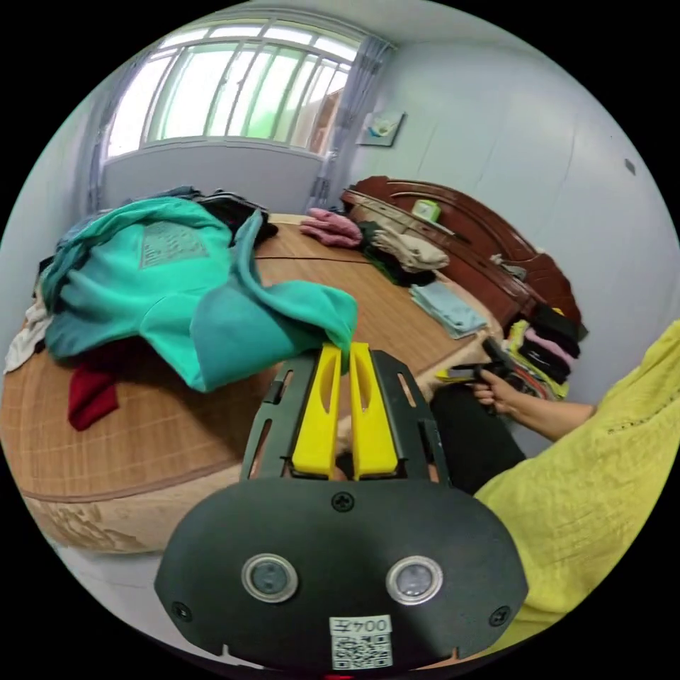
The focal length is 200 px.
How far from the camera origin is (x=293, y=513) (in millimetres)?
42

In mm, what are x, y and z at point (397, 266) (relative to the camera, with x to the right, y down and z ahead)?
(288, -412, 968)

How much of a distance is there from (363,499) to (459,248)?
143.8 centimetres

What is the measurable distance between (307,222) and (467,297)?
3.445 ft

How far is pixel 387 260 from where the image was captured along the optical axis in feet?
3.30

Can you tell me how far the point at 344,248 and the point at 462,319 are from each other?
30.71 inches

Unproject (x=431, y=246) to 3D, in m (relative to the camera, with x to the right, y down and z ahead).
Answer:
(0.511, -0.575, 1.001)

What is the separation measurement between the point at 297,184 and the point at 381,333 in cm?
222.1

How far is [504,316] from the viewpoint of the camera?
901mm

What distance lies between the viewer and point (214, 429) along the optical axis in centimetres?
28.1

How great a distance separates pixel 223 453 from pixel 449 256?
1.45 metres

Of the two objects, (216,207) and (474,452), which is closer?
(474,452)

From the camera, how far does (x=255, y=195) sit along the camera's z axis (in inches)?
65.02

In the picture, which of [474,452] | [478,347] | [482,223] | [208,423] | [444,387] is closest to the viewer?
[208,423]

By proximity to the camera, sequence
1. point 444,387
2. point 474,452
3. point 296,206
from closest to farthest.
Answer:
point 474,452 → point 444,387 → point 296,206

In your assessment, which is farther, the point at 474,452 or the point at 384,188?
the point at 384,188

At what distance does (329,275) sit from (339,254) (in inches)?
11.88

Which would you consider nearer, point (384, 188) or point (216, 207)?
point (216, 207)

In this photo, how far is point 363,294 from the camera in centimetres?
77.7

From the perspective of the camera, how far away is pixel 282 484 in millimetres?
49

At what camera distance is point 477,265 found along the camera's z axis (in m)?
1.00

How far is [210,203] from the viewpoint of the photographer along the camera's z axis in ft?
1.86

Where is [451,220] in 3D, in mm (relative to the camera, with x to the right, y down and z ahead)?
(804, -922, 1168)
